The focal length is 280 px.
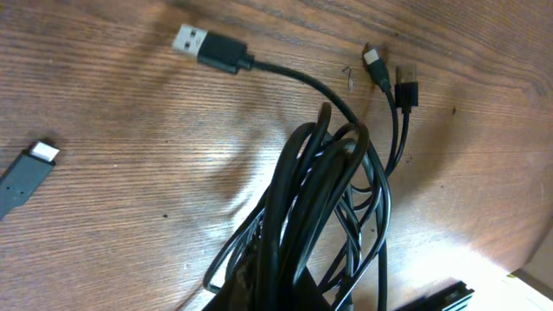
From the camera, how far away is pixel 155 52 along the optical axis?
0.412 ft

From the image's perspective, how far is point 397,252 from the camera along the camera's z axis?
0.316m

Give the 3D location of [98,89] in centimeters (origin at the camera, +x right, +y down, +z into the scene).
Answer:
(-7.7, -2.9, 12.0)

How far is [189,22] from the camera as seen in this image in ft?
0.418

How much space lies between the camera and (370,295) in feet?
1.064

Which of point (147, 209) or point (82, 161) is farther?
point (147, 209)

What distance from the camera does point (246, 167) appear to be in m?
0.173

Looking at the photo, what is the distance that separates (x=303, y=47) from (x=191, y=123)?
7.6cm

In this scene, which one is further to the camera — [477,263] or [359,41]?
[477,263]

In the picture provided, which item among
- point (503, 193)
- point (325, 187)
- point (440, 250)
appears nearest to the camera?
point (325, 187)

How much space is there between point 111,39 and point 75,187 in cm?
7.0

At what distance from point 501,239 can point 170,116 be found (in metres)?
0.593

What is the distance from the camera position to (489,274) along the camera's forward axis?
0.541 meters

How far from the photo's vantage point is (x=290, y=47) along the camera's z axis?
0.156 meters

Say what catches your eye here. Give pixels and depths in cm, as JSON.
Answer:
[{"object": "USB plug", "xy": [203, 45], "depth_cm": 12.9}]

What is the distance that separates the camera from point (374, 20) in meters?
0.176

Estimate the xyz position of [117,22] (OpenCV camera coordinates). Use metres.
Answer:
(-0.066, -0.055, 0.115)
